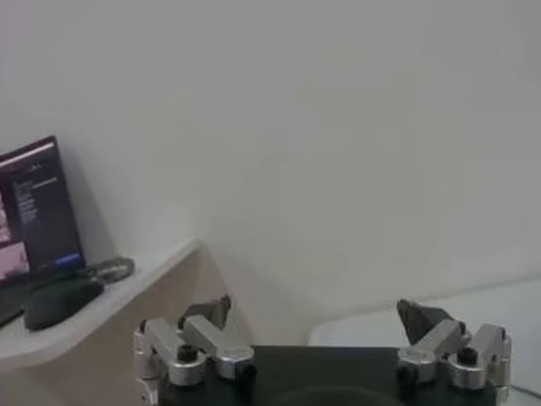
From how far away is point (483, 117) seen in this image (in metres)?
0.60

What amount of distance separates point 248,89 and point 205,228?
24.8 centimetres

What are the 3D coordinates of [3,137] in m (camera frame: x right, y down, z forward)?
(-0.516, -0.126, 0.854)

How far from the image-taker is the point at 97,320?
52.3cm

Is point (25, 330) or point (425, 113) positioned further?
point (425, 113)

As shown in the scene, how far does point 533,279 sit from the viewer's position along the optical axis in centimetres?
60.7

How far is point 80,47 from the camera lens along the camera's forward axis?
0.77 m

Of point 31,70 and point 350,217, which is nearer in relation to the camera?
point 350,217

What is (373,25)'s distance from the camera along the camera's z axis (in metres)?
0.61

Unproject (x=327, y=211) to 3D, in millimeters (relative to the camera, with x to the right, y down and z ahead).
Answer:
(93, 14, 687)

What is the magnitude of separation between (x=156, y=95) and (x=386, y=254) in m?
0.47

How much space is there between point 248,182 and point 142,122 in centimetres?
21.7

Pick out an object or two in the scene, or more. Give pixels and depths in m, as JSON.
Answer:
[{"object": "laptop", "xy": [0, 223], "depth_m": 0.841}]

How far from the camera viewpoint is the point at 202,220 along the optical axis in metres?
0.76

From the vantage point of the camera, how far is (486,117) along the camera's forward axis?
594 mm

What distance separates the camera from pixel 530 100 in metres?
0.57

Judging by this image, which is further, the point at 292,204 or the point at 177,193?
the point at 177,193

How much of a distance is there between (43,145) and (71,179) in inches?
3.01
